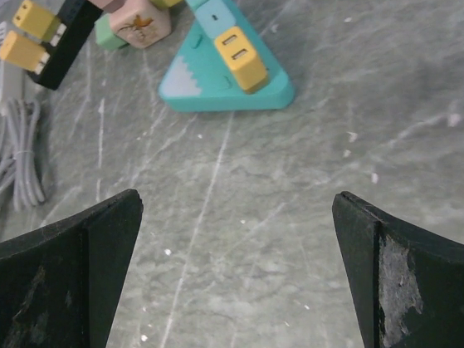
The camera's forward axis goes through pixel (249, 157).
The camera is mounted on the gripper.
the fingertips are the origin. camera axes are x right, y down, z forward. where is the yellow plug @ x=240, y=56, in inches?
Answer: (-0.2, -3.9, 4.4)
